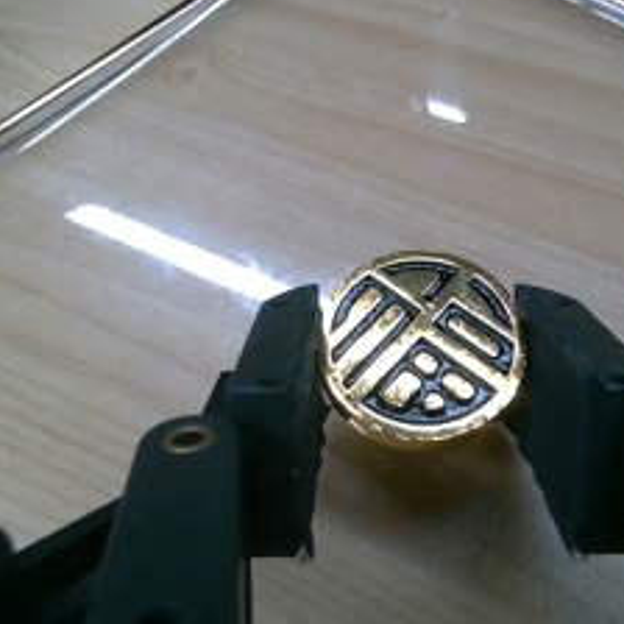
Input: Planning a pinch grasp: is the round gold-and-black token near (422,344) narrower than the 0.06 m finger gap?
Output: yes
Input: the depth at the round gold-and-black token near (422,344) (m)? Leave out the unit.
Output: 0.087
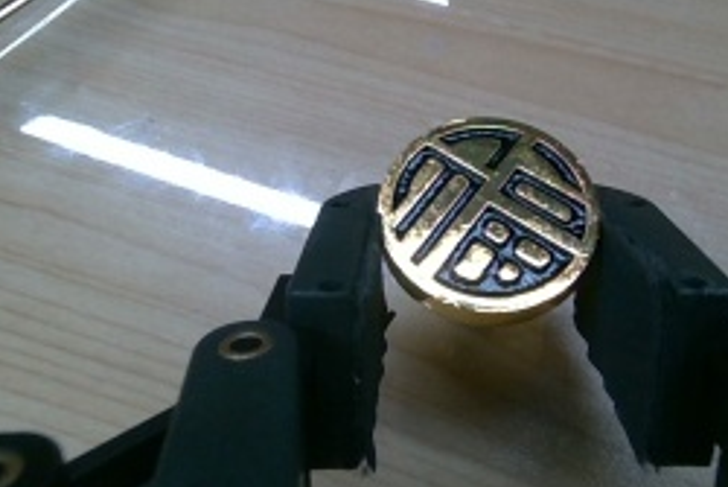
Input: Planning a pinch grasp: is the round gold knob near (487,217) narrower than the 0.01 m finger gap?
Output: no
Input: the depth at the round gold knob near (487,217) (m)? Leave out the unit.
Output: 0.086
